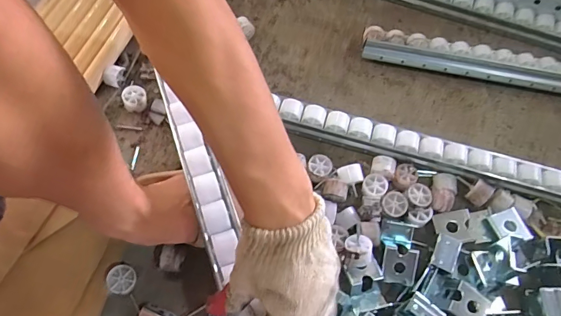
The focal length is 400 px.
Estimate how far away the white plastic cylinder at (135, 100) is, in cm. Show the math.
Opposite edges: (134, 84), (134, 112)
Real span ≈ 4.3 cm
Span in the image = 112 - 84 = 28 px
Depth = focal length × real span / span in the image = 400 × 4.3 / 28 = 61.4 cm
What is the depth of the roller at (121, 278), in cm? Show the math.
Opposite edges: (121, 262), (121, 295)
Real span ≈ 4.3 cm
Span in the image = 295 - 262 = 33 px
Depth = focal length × real span / span in the image = 400 × 4.3 / 33 = 52.1 cm
